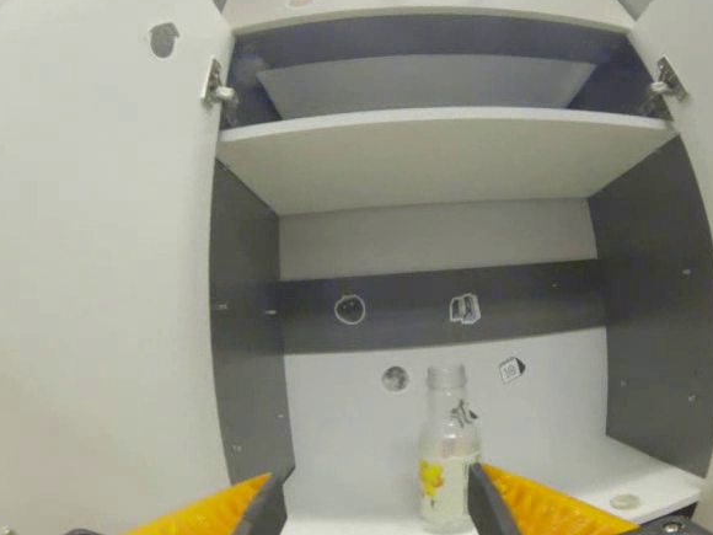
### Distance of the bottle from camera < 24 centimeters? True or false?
false

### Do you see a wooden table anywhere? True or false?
false

